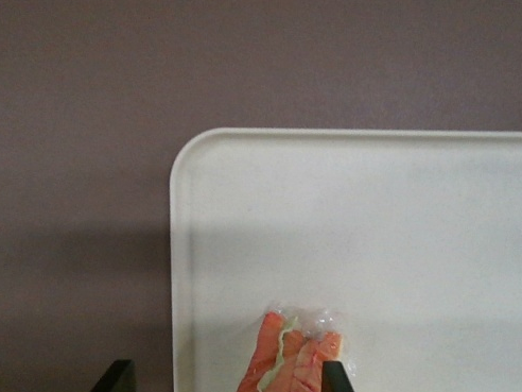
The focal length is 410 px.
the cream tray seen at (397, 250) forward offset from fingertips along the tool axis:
0.101 metres
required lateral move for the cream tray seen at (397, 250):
Right
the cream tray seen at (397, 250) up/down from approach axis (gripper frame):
0.032 metres up
